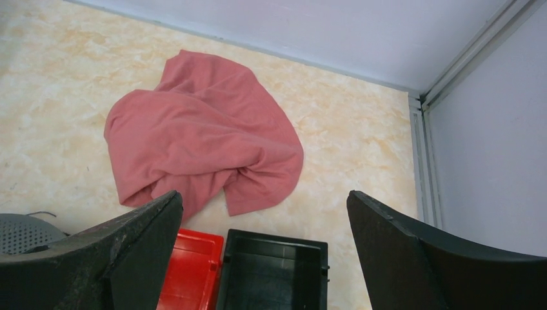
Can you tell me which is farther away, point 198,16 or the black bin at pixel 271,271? point 198,16
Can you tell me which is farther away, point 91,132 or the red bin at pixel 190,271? point 91,132
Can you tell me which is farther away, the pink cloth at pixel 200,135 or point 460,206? point 460,206
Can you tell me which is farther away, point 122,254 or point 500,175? point 500,175
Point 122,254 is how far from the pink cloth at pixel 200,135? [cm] 32.8 centimetres
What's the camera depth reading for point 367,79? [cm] 63.7 centimetres
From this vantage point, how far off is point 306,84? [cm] 57.0 centimetres
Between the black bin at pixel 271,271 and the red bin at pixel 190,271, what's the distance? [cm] 10.8 centimetres
